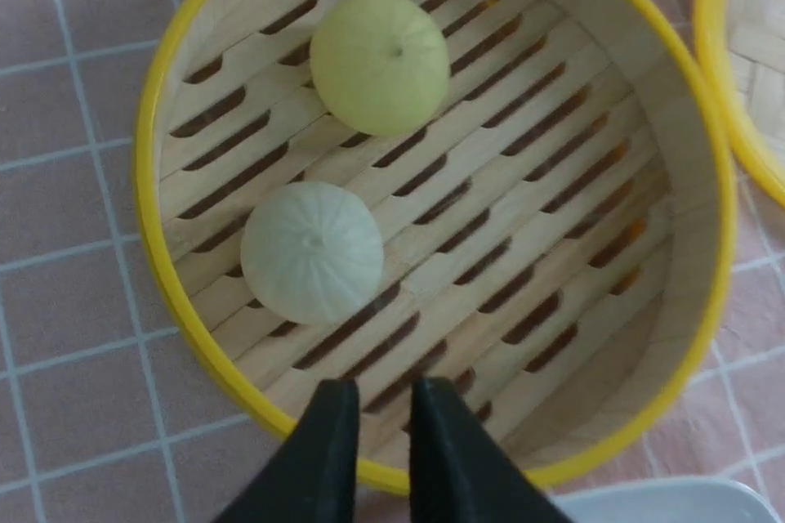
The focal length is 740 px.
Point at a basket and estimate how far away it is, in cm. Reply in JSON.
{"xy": [551, 201], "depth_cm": 31.0}
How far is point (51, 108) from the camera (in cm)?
30.7
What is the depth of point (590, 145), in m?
0.311
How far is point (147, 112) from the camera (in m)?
0.248
